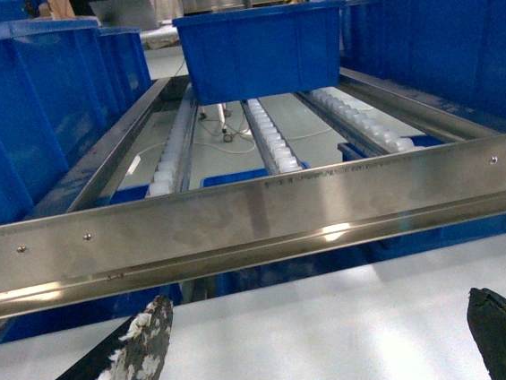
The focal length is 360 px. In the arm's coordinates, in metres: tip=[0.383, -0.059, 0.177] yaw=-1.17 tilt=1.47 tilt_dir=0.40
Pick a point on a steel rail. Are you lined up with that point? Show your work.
Steel rail: pixel (292, 211)
Spot straight below the gripper: below the picture
Offset right in the picture ≈ -0.015 m
Offset up in the picture ≈ 0.224 m
Picture right, in the arm's axes = (cos(yaw), sin(yaw)) = (cos(-1.17), sin(-1.17)) = (0.390, -0.921)
Picture up, in the arm's axes = (-sin(yaw), cos(yaw)) = (0.921, 0.390)
Move = offset right × picture right + offset up × picture up = -0.015 × (0.390, -0.921) + 0.224 × (0.921, 0.390) = (0.200, 0.101) m
Goal = tip + move = (0.383, -0.059) + (0.200, 0.101) = (0.583, 0.042) m
Distance to move = √(0.200² + 0.101²) = 0.224 m
Lined up (within 0.02 m)? 0.224 ≥ 0.02, so no
